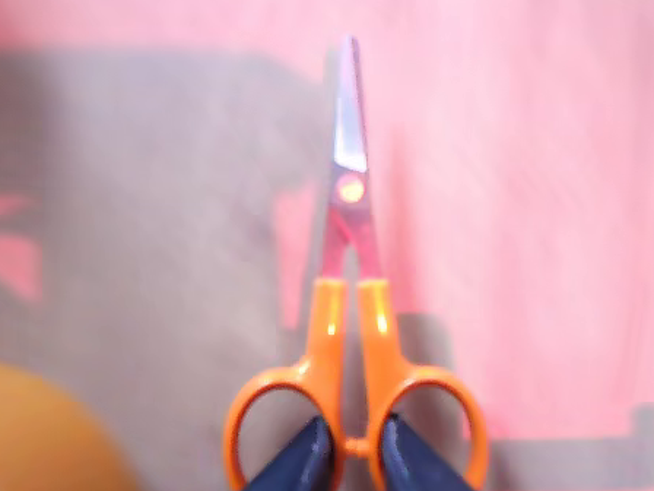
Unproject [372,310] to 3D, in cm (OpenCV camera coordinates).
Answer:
(0.9, 1.3, 12.9)

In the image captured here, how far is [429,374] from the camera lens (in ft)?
0.414

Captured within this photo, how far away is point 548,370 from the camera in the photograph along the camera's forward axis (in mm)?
146

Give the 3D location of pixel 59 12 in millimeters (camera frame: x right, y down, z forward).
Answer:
(-57, -49, 147)

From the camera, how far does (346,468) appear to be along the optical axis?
0.477 feet

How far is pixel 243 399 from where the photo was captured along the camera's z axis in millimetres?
129

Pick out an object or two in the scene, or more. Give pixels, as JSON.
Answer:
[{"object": "scissors", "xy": [352, 351]}]

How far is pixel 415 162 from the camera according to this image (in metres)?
0.146

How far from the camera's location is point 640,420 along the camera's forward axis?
0.145m

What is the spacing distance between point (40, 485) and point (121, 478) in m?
0.032

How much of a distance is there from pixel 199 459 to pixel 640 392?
0.100 meters

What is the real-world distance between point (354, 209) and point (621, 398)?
0.243 ft

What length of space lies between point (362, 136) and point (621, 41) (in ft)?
0.199

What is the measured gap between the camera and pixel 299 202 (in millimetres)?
146

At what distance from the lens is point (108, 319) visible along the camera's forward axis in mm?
146
